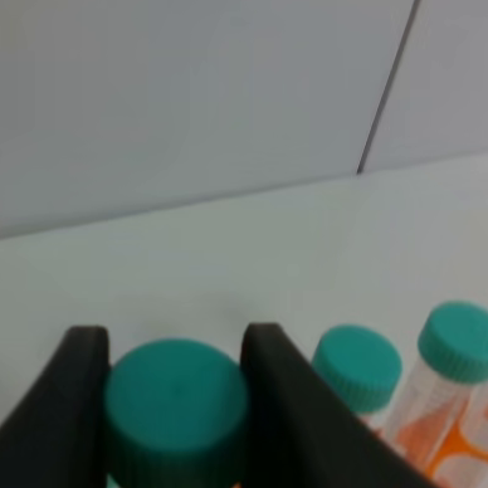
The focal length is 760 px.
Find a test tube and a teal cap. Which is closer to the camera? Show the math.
Test tube: at (356, 360), depth: about 19.1 cm
Teal cap: at (175, 396), depth: about 10.3 cm
Depths: 10.3 < 19.1
Closer to the camera: teal cap
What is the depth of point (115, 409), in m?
0.10
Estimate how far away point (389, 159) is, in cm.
49.0
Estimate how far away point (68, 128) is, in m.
0.37
